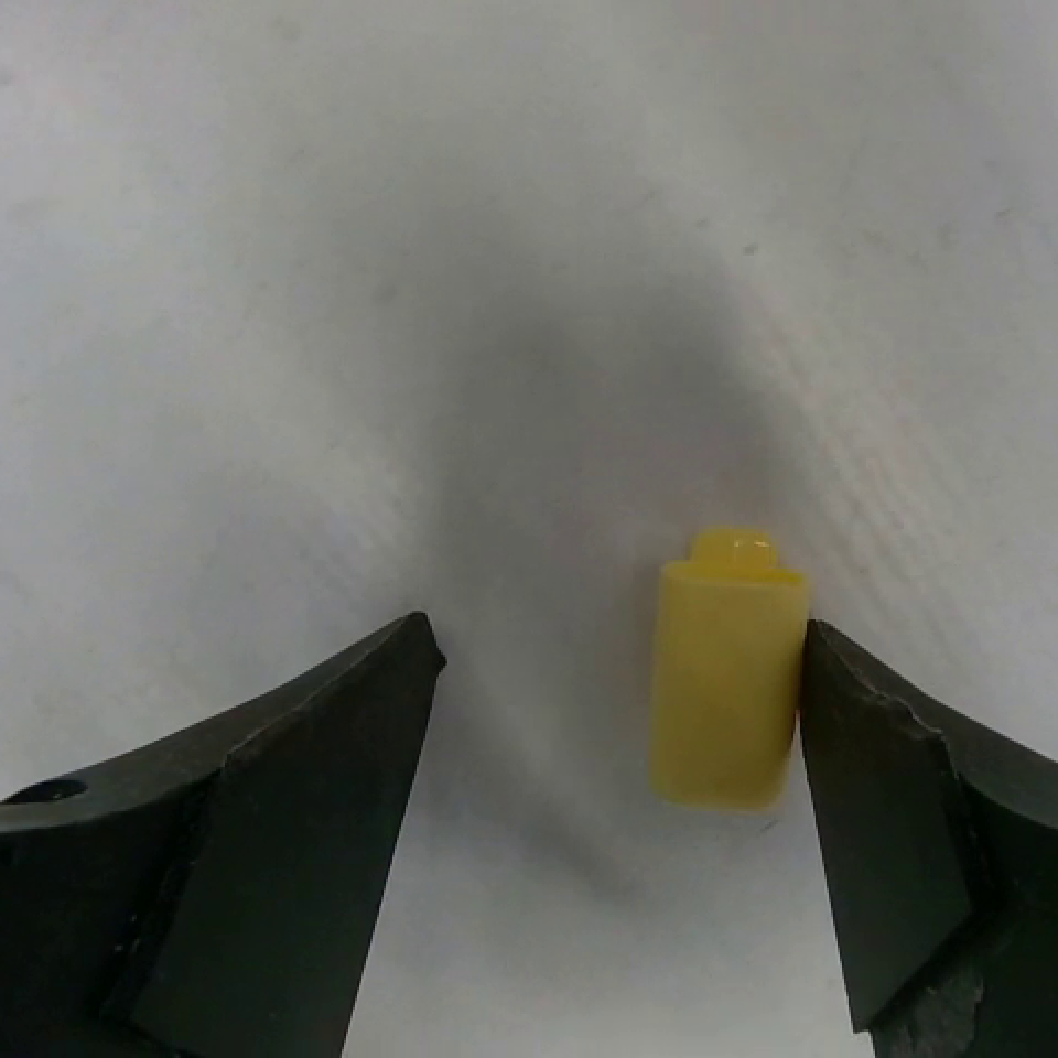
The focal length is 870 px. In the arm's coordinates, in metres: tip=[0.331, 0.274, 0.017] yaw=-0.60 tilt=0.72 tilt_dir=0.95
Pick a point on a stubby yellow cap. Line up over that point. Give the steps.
Stubby yellow cap: at (726, 684)
Where the gripper would land: (612, 638)
Gap right in the picture ≈ 0.019 m
Gap up in the picture ≈ -0.003 m
Picture right, in the arm's axes = (cos(yaw), sin(yaw)) = (cos(-0.60), sin(-0.60)) = (0.825, -0.565)
Picture up, in the arm's axes = (-sin(yaw), cos(yaw)) = (0.565, 0.825)
Move = gap right × picture right + gap up × picture up = 0.019 × (0.825, -0.565) + (-0.003) × (0.565, 0.825) = (0.014, -0.013) m
New position = tip + move = (0.331, 0.274) + (0.014, -0.013) = (0.345, 0.261) m
Distance to move = √(0.014² + (-0.013)²) = 0.019 m
Lined up before the move (within 0.02 m)? 0.019 < 0.02, so yes
